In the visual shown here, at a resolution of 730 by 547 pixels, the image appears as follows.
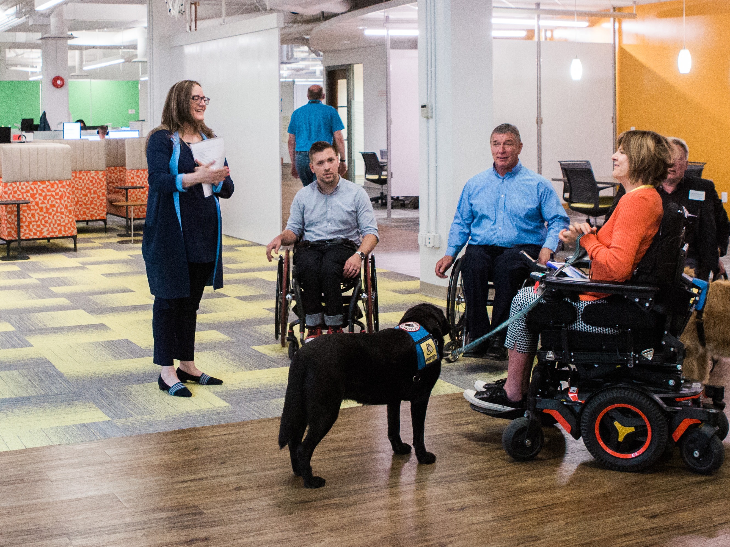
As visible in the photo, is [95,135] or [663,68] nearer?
[663,68]

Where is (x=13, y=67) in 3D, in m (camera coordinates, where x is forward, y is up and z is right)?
(33.56, 6.49, -11.06)

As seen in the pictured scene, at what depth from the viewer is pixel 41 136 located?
17.3m

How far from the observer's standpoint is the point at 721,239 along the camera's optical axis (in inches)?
220

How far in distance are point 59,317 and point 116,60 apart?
22.5 meters

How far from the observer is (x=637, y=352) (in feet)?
11.6

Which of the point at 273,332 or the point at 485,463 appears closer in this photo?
the point at 485,463

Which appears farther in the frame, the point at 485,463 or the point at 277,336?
the point at 277,336

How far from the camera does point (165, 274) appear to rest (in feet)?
14.5

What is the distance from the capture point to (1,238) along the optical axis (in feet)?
33.8

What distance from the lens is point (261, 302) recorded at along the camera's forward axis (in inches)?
286

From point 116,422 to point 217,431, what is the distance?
0.43 meters

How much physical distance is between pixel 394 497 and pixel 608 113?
34.9ft

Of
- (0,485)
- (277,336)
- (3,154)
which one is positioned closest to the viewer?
(0,485)

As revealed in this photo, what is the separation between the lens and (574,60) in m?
12.7

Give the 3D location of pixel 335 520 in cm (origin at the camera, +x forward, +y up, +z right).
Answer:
(309, -70, -9)

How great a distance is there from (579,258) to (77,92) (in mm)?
24121

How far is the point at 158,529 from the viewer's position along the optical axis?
9.82 feet

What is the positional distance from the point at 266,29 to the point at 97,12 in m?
10.2

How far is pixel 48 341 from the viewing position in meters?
5.87

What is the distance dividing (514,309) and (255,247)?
23.7 feet

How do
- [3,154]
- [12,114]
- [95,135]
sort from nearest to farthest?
[3,154], [95,135], [12,114]

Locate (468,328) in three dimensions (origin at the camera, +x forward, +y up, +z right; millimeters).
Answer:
(5181, -262, 483)
